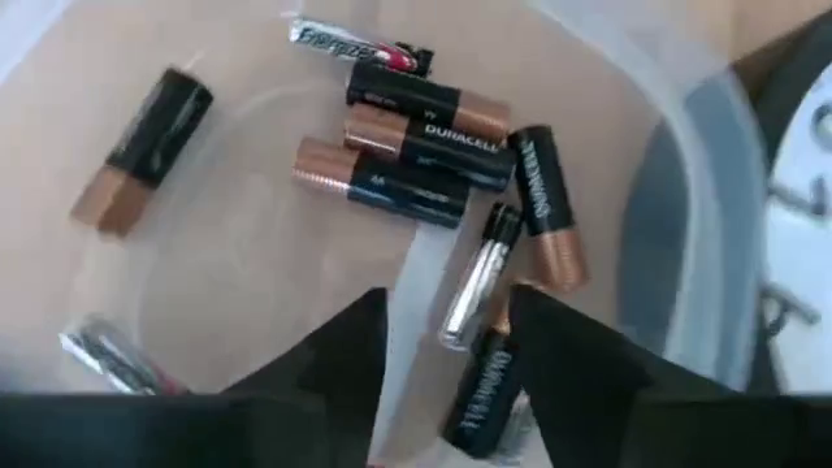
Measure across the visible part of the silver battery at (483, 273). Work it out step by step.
Actual size: about 4.5 cm
Endpoints: (450, 348), (513, 206)
Apparent size = sqrt((513 - 450)^2 + (348 - 206)^2) = 155 px
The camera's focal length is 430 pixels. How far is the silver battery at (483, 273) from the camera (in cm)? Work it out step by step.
Distance = focal length * actual size / apparent size = 430 * 4.5 / 155 = 12.5 cm
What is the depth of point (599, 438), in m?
0.066
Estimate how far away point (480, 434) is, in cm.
11.5
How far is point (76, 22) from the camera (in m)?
0.134
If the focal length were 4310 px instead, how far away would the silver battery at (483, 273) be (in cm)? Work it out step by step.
Distance = focal length * actual size / apparent size = 4310 * 4.5 / 155 = 125.1 cm
